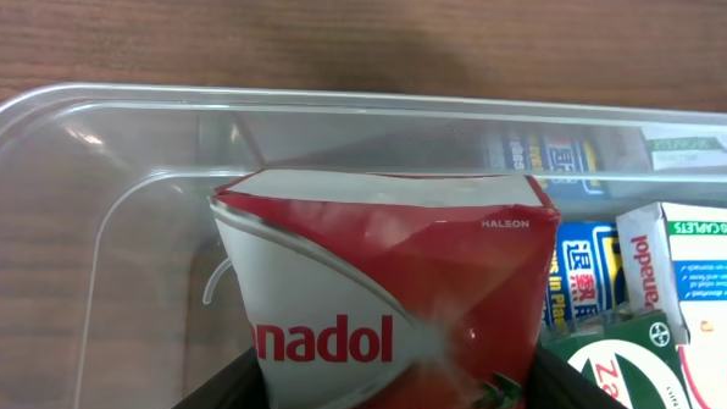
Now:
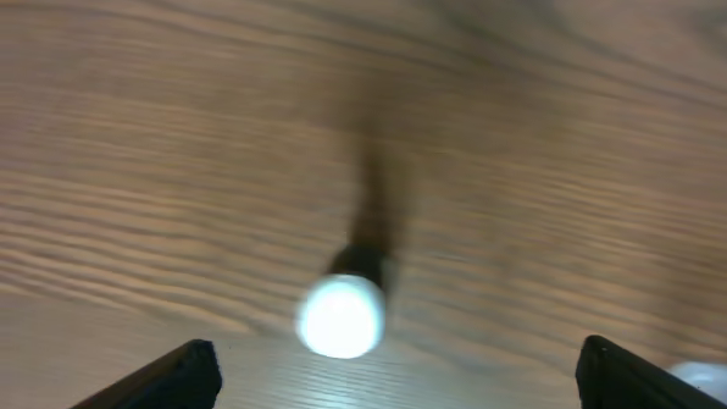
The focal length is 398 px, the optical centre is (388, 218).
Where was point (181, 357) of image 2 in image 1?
on the gripper
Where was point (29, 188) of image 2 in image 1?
out of view
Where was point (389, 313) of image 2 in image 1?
out of view
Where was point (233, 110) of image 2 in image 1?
out of view
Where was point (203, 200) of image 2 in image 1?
out of view
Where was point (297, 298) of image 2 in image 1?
out of view
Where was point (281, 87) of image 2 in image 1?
out of view
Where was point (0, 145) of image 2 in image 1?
out of view
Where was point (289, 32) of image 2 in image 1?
out of view
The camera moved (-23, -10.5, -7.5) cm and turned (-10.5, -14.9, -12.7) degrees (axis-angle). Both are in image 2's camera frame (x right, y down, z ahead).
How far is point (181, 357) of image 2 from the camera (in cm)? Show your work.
In image 1: it moves with the camera, so can't triangulate
Depth ~ 8.1 cm
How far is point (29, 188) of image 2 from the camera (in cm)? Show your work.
In image 1: out of view, so can't triangulate
Depth ~ 26.9 cm
